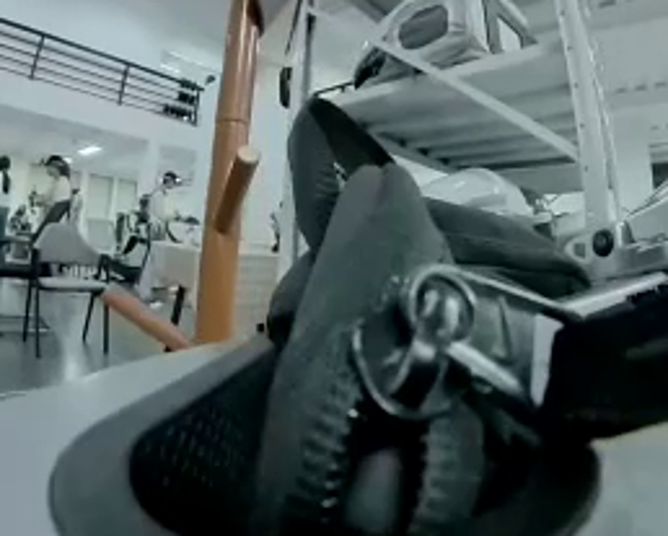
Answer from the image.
Operator: Is it the spot at column 467, row 22 or the spot at column 94, row 368 that's farther from the camera?
Robot: the spot at column 94, row 368
Operator: Is it the spot at column 37, row 89 or the spot at column 164, row 286 that's farther from the camera?
Robot: the spot at column 37, row 89
Operator: Is it the spot at column 412, row 146 or the spot at column 511, row 91 that's farther from the camera?
Robot: the spot at column 412, row 146
Operator: Determine whether the spot at column 11, row 332 is positioned at a distance of less than 5 m from the camera.
Robot: yes
